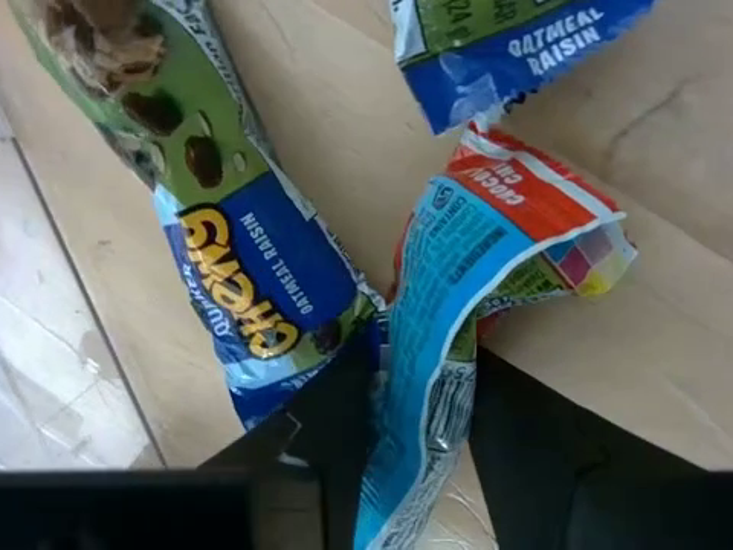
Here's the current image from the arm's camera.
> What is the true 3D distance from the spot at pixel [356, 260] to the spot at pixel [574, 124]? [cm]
5
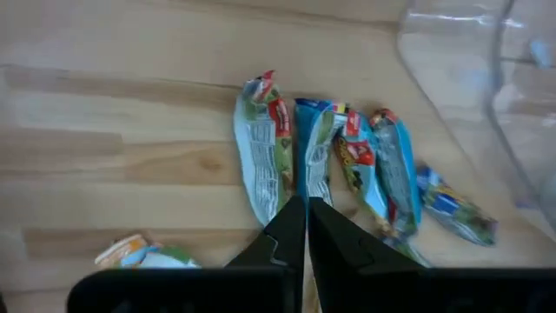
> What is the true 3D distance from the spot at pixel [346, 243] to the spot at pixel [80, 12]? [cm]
22
